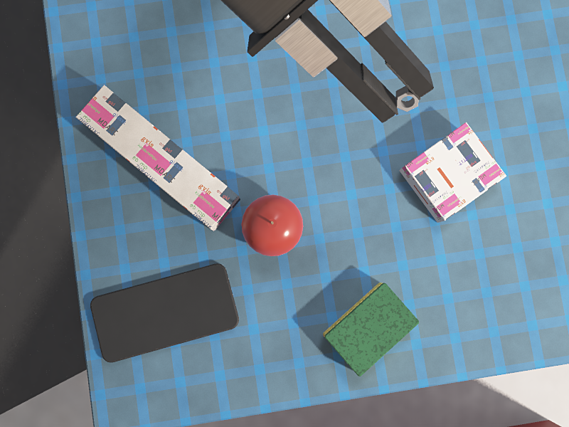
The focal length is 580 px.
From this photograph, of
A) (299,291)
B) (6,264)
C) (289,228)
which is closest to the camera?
(289,228)

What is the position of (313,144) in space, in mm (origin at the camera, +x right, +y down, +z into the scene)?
(33, -80, 674)

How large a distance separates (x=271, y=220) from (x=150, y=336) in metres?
0.19

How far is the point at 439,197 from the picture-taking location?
640 mm

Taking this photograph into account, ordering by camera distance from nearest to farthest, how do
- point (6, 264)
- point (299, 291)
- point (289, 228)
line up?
point (289, 228), point (299, 291), point (6, 264)

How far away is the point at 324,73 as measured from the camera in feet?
2.24

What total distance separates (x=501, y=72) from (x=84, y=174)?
497 mm

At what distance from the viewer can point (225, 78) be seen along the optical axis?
2.231 ft

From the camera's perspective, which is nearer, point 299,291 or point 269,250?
point 269,250

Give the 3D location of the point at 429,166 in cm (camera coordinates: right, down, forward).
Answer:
(16.0, -5.2, 64.3)

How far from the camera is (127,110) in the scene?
2.086 ft

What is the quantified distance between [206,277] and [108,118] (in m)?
0.20

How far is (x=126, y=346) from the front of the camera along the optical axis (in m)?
0.64

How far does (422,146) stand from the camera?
2.217 feet

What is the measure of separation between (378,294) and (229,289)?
0.16 meters

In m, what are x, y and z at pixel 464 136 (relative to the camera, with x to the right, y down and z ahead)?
(0.199, -0.085, 0.647)

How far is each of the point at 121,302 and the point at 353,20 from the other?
0.41 m

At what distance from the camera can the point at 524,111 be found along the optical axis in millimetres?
682

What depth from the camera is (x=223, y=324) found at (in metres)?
0.65

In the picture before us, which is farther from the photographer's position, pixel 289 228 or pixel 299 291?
pixel 299 291

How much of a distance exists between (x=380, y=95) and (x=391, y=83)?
269mm

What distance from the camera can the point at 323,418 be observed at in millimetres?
1469

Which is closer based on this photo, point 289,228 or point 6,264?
point 289,228
